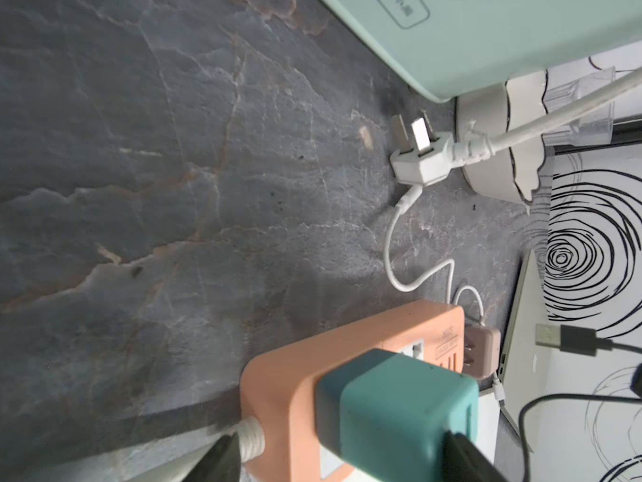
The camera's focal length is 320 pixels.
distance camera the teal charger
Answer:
4 in
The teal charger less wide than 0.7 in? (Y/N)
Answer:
N
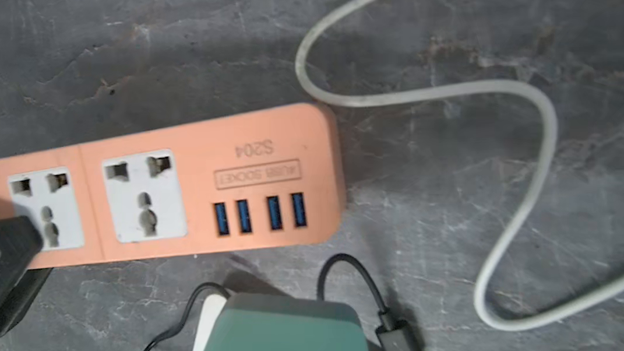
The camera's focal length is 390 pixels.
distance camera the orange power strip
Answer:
6 in
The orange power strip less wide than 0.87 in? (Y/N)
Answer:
N
